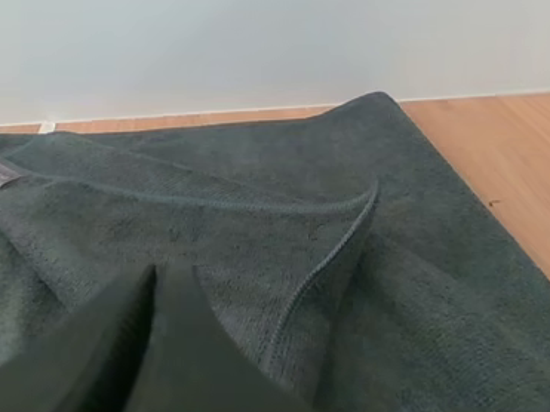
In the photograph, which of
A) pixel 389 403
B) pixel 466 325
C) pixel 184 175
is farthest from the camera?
pixel 184 175

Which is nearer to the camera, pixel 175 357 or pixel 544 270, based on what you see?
pixel 175 357

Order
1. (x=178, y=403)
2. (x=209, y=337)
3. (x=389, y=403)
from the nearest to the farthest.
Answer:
(x=178, y=403)
(x=209, y=337)
(x=389, y=403)

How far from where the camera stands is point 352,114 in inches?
17.92

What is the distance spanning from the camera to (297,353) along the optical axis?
268mm

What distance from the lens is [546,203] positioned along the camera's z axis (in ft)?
1.247

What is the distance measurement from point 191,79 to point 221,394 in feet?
1.396

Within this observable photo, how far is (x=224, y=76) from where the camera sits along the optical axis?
1.544 feet

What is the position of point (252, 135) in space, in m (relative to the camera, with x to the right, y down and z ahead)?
(-0.017, -0.055, 0.445)

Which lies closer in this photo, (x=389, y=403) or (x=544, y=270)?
(x=389, y=403)

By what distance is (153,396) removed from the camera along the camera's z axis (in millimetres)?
68

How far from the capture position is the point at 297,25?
0.449 meters

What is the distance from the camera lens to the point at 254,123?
46.2 centimetres

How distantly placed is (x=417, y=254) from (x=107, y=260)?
17.5cm

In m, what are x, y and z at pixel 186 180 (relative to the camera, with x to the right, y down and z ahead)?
(-0.061, -0.018, 0.394)

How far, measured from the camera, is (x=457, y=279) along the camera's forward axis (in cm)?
31.8

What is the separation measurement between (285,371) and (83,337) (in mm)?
188

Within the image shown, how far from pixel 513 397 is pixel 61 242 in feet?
0.816

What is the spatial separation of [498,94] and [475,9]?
3.28 inches

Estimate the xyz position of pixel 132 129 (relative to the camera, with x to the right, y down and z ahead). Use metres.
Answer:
(-0.118, -0.063, 0.466)

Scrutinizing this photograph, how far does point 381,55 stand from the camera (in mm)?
473

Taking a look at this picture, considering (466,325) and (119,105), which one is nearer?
(466,325)

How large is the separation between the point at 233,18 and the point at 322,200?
0.554ft
